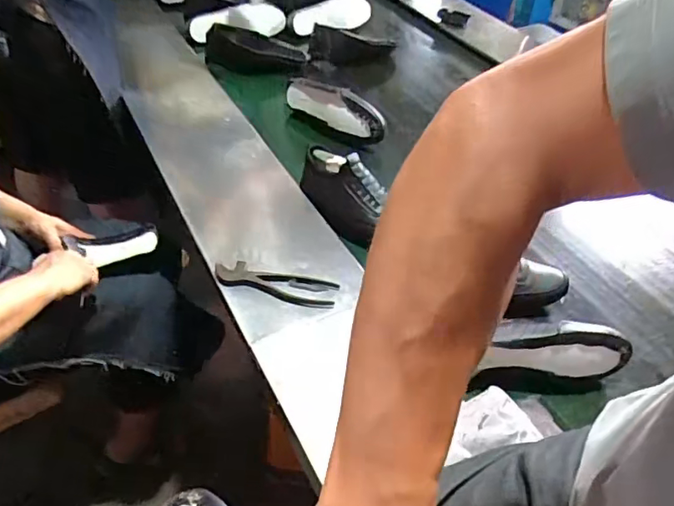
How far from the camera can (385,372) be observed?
254 millimetres

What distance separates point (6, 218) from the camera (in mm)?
1060

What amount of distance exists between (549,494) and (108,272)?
0.86 m

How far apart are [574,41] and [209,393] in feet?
3.65

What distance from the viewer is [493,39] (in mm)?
1713

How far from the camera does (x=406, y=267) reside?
252 millimetres

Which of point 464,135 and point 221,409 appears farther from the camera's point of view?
point 221,409

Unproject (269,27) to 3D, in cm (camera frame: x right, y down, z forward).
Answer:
(-19.0, -63.5, 157.7)

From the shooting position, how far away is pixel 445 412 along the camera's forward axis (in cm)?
25.2

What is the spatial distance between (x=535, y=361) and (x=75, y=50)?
3.646 ft

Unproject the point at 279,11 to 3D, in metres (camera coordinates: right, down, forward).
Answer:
(-0.157, -0.674, 1.563)

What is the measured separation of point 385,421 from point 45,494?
4.152 ft

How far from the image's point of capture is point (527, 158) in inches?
9.61

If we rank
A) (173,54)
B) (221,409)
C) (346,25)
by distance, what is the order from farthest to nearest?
(346,25) > (173,54) > (221,409)

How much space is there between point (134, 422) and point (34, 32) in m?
0.85

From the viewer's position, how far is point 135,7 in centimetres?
148.9

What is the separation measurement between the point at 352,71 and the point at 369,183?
70.9cm

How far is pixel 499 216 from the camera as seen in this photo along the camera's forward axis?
0.803ft

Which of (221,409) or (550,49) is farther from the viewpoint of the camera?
(221,409)

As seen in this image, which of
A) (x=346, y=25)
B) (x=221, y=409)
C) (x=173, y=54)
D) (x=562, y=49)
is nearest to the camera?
(x=562, y=49)

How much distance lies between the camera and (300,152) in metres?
1.24

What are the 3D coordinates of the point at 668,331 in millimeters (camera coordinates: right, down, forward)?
(573, 135, 904)
